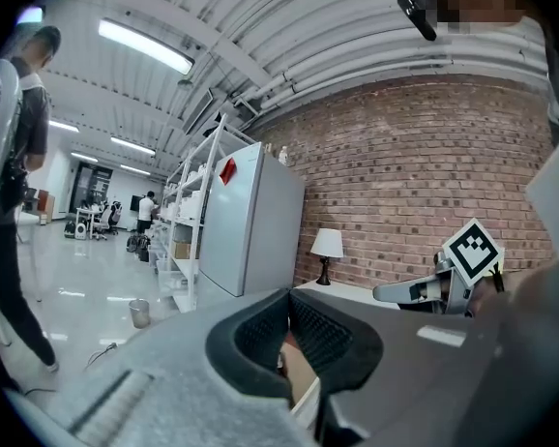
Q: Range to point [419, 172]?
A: 69 centimeters
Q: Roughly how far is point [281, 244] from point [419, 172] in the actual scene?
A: 105 centimeters
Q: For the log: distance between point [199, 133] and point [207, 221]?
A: 229 centimeters
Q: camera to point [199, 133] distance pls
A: 226 centimeters
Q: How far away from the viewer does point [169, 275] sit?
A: 134 centimeters
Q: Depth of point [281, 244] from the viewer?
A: 97 centimeters
